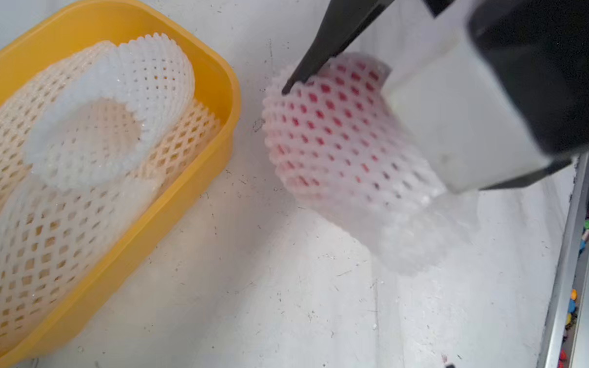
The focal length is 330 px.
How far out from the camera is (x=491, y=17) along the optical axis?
2.13 inches

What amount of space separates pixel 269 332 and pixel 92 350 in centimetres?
12.3

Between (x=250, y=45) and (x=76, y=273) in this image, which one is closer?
(x=76, y=273)

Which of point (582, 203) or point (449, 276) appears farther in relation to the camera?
point (582, 203)

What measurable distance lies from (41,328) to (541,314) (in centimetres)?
34.2

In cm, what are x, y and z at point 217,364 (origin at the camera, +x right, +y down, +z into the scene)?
(-5.4, 11.9, 22.3)

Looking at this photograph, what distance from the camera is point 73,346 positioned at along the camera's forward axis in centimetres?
21.9

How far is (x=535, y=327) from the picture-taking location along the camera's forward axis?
254 mm

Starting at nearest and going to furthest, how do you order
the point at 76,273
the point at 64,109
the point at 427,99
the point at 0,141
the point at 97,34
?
the point at 427,99
the point at 64,109
the point at 76,273
the point at 0,141
the point at 97,34

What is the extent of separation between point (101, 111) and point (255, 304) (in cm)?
16.0

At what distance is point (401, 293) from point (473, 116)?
21.9cm

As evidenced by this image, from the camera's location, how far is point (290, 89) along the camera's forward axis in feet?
0.534

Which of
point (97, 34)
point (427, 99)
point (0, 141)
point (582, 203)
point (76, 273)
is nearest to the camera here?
point (427, 99)

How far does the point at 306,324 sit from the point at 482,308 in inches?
5.52

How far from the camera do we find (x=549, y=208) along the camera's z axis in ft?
0.981

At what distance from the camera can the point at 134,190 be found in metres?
0.182

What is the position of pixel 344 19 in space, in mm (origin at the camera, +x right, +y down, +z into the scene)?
(20, -61, 136)

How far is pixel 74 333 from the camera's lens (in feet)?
0.689

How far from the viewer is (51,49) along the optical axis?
0.827ft

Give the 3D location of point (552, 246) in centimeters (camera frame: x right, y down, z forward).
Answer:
(22.2, 5.1, 28.4)

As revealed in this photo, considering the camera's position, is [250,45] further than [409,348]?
Yes

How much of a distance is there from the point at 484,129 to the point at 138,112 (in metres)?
0.129

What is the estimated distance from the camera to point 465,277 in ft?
0.869
